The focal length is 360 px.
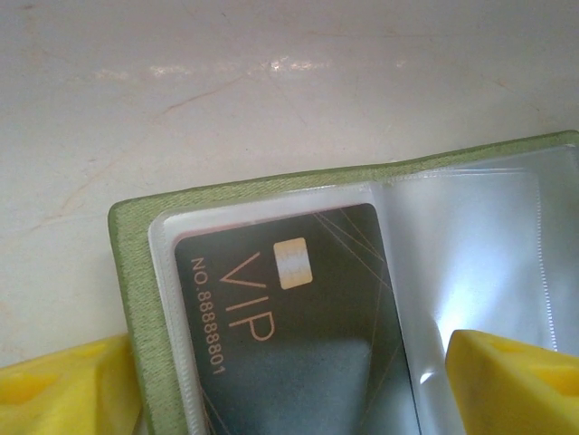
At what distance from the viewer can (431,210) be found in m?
0.108

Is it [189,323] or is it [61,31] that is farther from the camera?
[61,31]

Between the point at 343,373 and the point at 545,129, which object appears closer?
the point at 343,373

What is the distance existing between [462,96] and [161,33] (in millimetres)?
100

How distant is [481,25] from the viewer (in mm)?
127

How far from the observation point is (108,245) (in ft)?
0.313

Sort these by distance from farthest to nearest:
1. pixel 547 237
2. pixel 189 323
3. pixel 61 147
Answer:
pixel 547 237
pixel 61 147
pixel 189 323

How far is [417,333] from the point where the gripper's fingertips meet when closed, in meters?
0.036

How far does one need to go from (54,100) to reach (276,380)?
93 mm

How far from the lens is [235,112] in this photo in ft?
0.347

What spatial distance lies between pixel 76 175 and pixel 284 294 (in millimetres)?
65

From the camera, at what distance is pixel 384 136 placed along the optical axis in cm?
11.5

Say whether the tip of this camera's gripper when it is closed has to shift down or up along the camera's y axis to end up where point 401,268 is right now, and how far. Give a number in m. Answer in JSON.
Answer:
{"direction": "up", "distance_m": 0.020}

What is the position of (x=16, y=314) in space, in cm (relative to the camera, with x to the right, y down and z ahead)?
(-6.9, 2.5, 9.0)

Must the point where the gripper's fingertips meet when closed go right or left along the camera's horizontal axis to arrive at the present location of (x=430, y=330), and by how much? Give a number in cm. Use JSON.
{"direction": "right", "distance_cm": 3.9}

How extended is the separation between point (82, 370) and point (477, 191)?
0.383 ft

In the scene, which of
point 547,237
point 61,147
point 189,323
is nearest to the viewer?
point 189,323

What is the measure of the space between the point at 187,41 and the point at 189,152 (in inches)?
1.33

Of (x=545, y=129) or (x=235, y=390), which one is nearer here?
(x=235, y=390)

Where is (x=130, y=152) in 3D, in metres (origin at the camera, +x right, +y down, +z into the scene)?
(-0.044, -0.018, 0.099)

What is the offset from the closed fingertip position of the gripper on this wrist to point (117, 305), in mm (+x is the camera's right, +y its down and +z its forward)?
(-48, -11, 1)

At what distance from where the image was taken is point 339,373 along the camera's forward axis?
0.280ft

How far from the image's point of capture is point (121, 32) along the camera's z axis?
101 mm

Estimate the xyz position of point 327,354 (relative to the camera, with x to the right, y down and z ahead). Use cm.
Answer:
(0.9, 3.3, 8.5)

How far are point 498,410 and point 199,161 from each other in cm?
9.3

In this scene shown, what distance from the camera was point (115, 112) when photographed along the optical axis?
99 mm

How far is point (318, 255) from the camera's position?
3.44 inches
